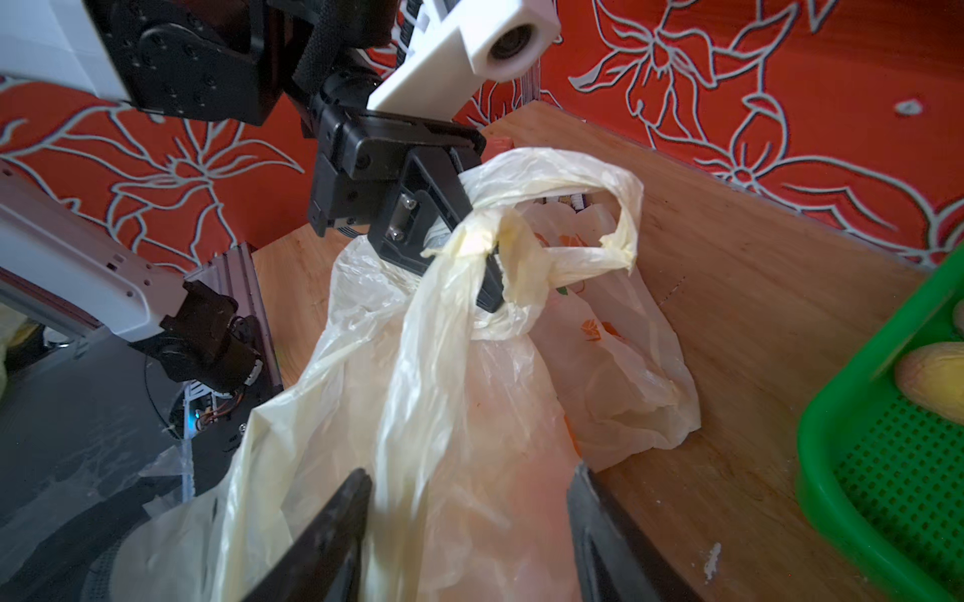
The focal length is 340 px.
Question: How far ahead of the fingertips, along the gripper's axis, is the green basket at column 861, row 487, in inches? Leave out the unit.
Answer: 5.0

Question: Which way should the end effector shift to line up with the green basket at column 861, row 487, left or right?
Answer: right

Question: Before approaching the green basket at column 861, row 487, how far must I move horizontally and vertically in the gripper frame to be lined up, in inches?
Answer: right: 13.0; down: 7.0

